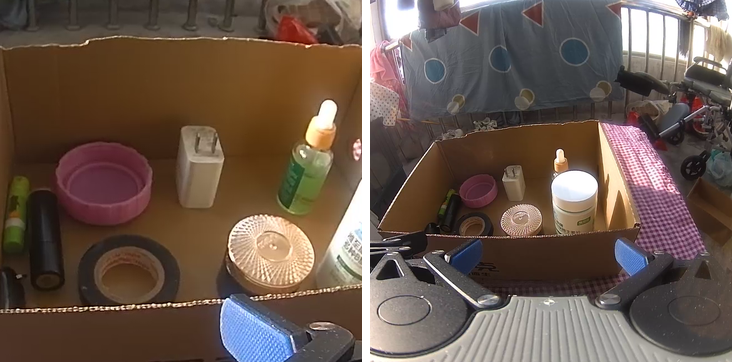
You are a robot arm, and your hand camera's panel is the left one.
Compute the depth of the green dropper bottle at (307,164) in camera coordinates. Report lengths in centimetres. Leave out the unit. 32.0
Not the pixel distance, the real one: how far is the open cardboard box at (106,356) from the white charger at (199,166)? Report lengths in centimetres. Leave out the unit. 15.8
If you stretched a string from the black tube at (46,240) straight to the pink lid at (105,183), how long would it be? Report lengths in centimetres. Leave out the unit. 7.0
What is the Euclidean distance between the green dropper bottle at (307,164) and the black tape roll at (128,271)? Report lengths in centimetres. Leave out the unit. 14.2
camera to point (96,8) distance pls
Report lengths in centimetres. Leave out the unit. 149.6
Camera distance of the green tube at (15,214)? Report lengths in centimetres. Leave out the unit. 29.3
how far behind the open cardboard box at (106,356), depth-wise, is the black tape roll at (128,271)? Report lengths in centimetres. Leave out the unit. 9.8
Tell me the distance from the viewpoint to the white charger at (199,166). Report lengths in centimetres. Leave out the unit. 31.3
